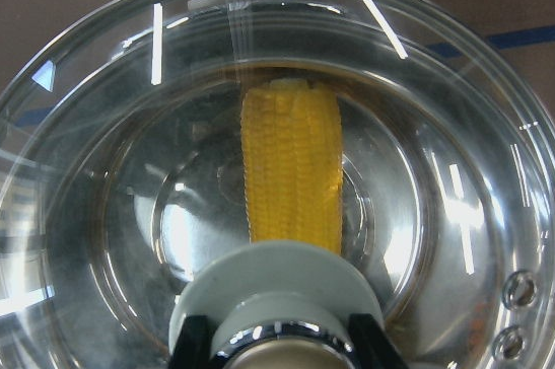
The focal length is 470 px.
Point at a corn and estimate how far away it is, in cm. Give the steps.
Pixel: (291, 128)
Endpoints: (244, 166), (341, 166)
Span in pixels = 341 - 244 = 97 px
Physical span: about 4.8 cm
Depth = focal length * physical span / span in pixels = 470 * 4.8 / 97 = 23.3 cm
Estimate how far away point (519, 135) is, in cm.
18.0
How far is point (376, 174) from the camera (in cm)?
28.1
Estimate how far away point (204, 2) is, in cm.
17.2
